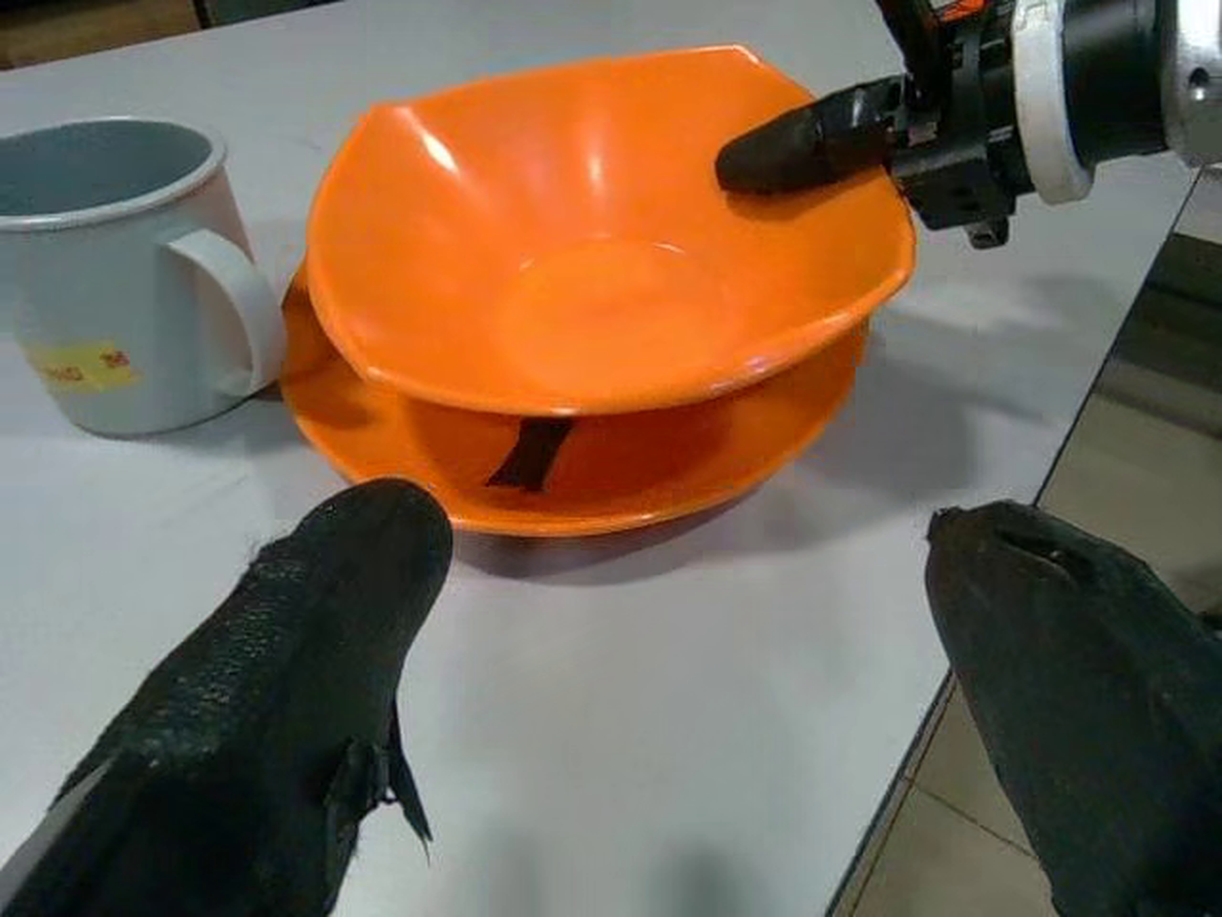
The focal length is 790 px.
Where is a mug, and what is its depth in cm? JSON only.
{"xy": [115, 268], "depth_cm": 22.8}
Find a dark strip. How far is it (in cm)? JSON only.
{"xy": [529, 453], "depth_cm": 25.6}
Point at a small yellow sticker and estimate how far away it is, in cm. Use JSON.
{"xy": [83, 362], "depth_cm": 24.9}
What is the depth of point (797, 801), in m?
0.184
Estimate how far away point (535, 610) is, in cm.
22.3
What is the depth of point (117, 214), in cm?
21.9
